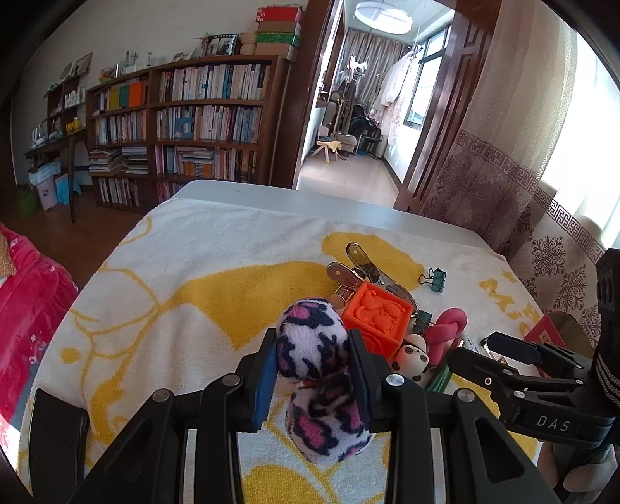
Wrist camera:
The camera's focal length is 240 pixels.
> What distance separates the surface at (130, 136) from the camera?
That's 107.5 centimeters.
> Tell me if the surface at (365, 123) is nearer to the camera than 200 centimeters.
no
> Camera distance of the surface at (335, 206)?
Depth: 47.3 centimeters.
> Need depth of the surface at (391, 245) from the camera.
The depth is 38.9 centimeters.
